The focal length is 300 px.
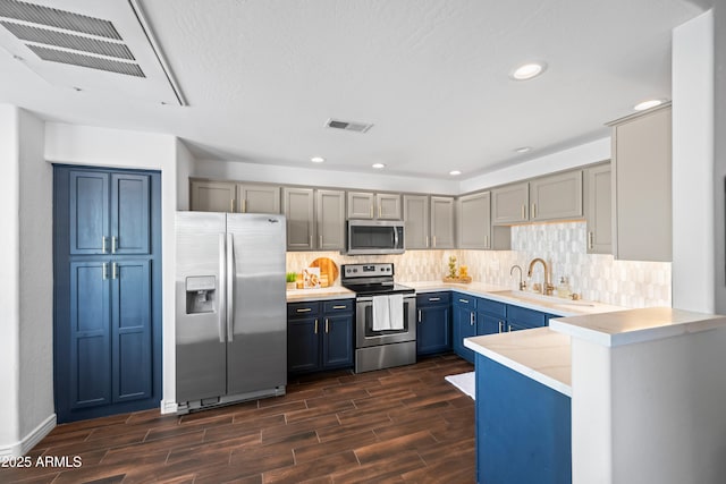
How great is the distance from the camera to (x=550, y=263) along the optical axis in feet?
11.6

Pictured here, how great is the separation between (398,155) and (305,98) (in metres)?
1.59

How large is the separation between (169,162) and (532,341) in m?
3.17

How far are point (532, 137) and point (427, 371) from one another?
272 cm

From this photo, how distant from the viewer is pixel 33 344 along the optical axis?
7.61 feet

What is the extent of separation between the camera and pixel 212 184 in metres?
3.35

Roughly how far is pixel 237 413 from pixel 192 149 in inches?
103

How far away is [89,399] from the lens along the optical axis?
8.56 feet

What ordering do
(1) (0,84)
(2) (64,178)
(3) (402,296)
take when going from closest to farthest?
(1) (0,84), (2) (64,178), (3) (402,296)

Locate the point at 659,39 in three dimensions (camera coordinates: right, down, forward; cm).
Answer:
(140, -96, 143)

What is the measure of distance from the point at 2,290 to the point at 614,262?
5.00 meters

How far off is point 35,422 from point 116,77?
263 cm

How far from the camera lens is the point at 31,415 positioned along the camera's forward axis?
2.29 metres

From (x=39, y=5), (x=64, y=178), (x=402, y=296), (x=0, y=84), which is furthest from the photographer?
(x=402, y=296)

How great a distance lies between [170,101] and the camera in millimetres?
2074

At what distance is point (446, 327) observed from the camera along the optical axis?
4.07 meters

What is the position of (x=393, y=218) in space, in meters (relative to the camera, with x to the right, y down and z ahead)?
(0.41, -0.33, 4.18)

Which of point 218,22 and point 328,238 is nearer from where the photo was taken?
point 218,22

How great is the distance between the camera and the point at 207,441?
2.33 meters

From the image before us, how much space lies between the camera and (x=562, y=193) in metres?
3.04

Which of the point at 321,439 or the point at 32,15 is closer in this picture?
the point at 32,15

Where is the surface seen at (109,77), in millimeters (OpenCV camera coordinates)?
(-1473, -956, 1770)

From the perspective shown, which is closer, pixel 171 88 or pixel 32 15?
pixel 32 15
